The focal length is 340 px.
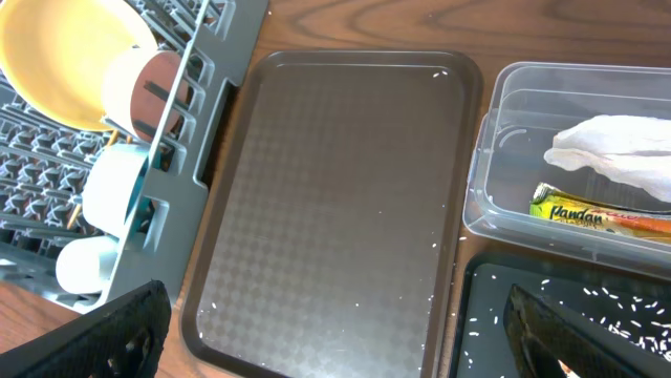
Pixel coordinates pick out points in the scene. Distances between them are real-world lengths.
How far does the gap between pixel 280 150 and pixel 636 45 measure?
1.329 feet

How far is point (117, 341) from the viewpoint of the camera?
0.260 feet

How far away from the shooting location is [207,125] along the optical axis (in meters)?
0.441

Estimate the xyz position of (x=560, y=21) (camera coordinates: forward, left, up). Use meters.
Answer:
(0.378, -0.256, 0.186)

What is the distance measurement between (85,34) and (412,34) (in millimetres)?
419

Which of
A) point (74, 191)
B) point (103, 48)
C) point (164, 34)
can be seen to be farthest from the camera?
point (74, 191)

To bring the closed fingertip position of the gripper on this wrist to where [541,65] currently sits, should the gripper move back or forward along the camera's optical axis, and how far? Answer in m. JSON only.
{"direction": "forward", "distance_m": 0.177}

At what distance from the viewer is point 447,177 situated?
1.212 ft

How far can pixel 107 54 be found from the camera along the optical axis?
0.454 meters

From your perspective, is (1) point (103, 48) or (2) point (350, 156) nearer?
(2) point (350, 156)

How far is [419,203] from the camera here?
1.220 ft

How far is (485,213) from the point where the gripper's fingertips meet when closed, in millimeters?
203

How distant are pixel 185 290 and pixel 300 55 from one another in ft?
1.136

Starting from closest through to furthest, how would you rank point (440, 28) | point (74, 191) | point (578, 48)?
point (578, 48) < point (440, 28) < point (74, 191)

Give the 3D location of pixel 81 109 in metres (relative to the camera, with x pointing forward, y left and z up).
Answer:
(0.433, 0.322, 0.100)

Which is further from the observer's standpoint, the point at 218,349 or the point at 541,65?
the point at 218,349

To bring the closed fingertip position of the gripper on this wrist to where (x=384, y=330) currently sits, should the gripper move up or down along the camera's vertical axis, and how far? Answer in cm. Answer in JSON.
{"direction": "down", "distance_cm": 11.2}

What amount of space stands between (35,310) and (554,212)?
0.711m

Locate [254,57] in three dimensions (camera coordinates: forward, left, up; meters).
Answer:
(0.500, 0.115, 0.192)

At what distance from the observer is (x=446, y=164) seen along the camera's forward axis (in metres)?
0.374

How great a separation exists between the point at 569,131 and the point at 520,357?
0.298 metres

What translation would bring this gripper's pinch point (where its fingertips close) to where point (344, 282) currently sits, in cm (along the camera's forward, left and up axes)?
(27.9, -1.3, -7.0)

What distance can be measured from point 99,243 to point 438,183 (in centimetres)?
38.3

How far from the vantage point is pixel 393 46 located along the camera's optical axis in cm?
43.3

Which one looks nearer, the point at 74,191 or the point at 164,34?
the point at 164,34

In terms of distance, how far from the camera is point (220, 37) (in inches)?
17.47

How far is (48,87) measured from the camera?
1.337ft
